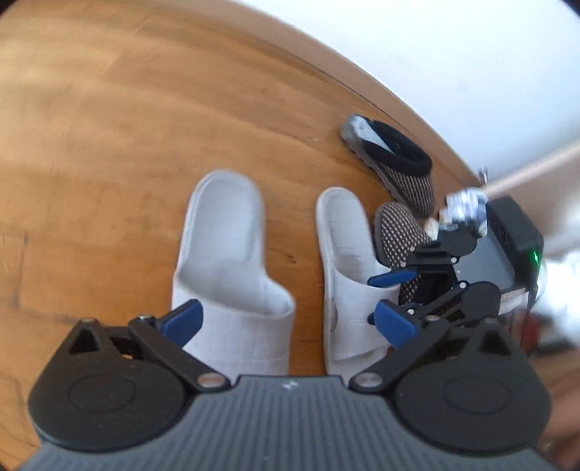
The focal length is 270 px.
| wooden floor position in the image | (109, 145) |
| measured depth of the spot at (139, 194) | 232 millimeters |
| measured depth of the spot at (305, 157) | 385 millimeters |
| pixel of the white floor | White floor not found |
